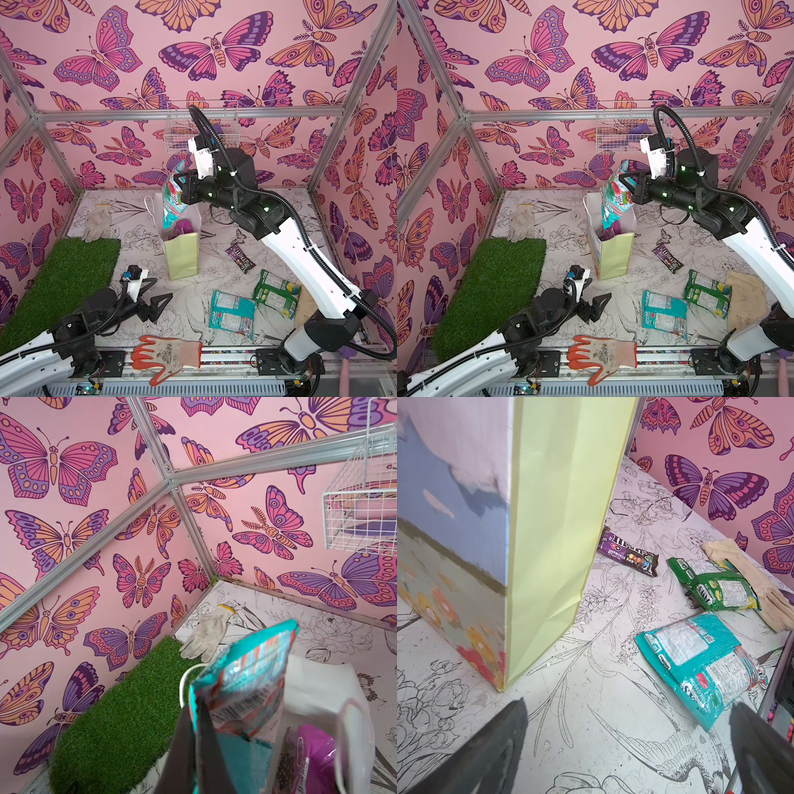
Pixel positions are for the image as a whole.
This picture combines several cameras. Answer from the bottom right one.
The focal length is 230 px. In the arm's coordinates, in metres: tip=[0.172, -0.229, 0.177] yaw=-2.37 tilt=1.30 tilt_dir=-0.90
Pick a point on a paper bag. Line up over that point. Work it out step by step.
Paper bag: pixel (553, 508)
Where the gripper would land: (565, 784)
Error right in the picture ≈ -0.055 m
Error up in the picture ≈ 0.091 m
Picture right, in the arm's axes = (cos(yaw), sin(yaw)) = (cos(-2.37), sin(-2.37)) = (-0.717, -0.697)
Picture up, in the arm's axes = (-sin(yaw), cos(yaw)) = (0.697, -0.717)
Move = error right × picture right + error up × picture up = -0.055 × (-0.717, -0.697) + 0.091 × (0.697, -0.717) = (0.103, -0.027) m
Goal = tip + move = (0.172, -0.229) + (0.103, -0.027) = (0.275, -0.256) m
Distance to move = √(0.103² + (-0.027)²) = 0.106 m
Lined up before the move (within 0.02 m)? 0.106 ≥ 0.02, so no
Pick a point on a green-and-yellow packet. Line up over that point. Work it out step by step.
Green-and-yellow packet: pixel (716, 584)
Where the gripper would land: (565, 784)
Error right in the picture ≈ 0.211 m
Error up in the picture ≈ 0.270 m
Picture right, in the arm's axes = (cos(yaw), sin(yaw)) = (cos(-2.37), sin(-2.37)) = (-0.717, -0.697)
Picture up, in the arm's axes = (-sin(yaw), cos(yaw)) = (0.697, -0.717)
Move = error right × picture right + error up × picture up = 0.211 × (-0.717, -0.697) + 0.270 × (0.697, -0.717) = (0.037, -0.341) m
Goal = tip + move = (0.172, -0.229) + (0.037, -0.341) = (0.209, -0.570) m
Distance to move = √(0.037² + (-0.341)²) = 0.343 m
Lined up before the move (within 0.02 m)? 0.343 ≥ 0.02, so no
